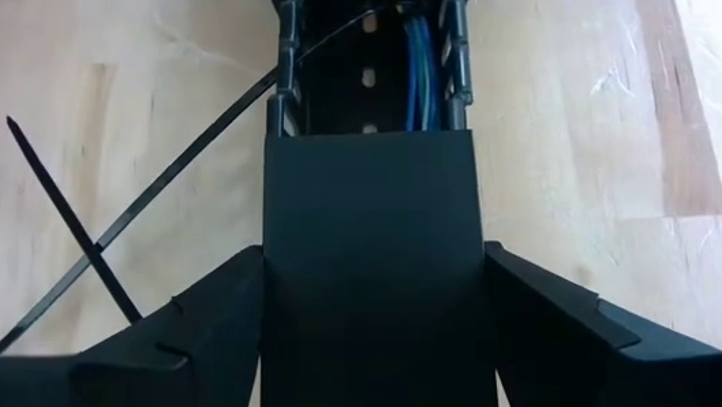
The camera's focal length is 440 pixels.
(1) How far does the camera sit from the spot at x=711, y=170?
Solution: 148mm
(2) Quick sanity check: the counter seen at x=86, y=71 more than 270mm out from the camera?
Solution: nope
(3) Depth of the spot at x=588, y=75 from the viewer?
Solution: 154mm
